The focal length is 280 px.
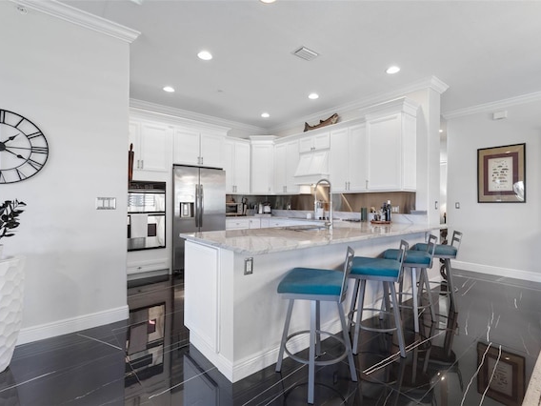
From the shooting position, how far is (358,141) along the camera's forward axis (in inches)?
178

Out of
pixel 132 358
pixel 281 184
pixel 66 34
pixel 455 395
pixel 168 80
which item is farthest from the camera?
pixel 281 184

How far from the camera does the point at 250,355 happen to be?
6.69 feet

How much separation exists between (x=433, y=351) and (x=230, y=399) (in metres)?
1.68

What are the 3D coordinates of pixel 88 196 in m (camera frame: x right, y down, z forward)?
(-1.72, -0.06, 2.76)

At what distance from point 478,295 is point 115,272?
4352 millimetres

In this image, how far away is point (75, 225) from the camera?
2678 mm

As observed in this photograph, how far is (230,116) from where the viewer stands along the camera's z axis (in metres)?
5.83

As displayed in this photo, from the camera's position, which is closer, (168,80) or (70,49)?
(70,49)

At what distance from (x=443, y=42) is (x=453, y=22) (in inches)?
13.4

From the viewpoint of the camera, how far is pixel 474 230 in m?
4.96

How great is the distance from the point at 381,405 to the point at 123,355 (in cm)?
190

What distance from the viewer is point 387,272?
2.20 metres

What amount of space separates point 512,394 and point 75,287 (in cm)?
348

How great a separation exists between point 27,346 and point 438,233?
4.77m

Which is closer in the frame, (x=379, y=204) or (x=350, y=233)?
(x=350, y=233)

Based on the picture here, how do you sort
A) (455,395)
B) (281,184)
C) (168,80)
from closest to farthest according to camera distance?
(455,395) → (168,80) → (281,184)

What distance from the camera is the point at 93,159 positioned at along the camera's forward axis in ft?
9.16

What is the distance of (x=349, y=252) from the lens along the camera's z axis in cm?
191

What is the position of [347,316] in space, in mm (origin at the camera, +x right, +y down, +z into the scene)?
(721, 1065, 2647)

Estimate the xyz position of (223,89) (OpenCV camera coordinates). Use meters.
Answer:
(-0.72, -1.74, 4.38)

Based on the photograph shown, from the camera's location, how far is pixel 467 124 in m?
5.05

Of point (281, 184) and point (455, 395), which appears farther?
point (281, 184)
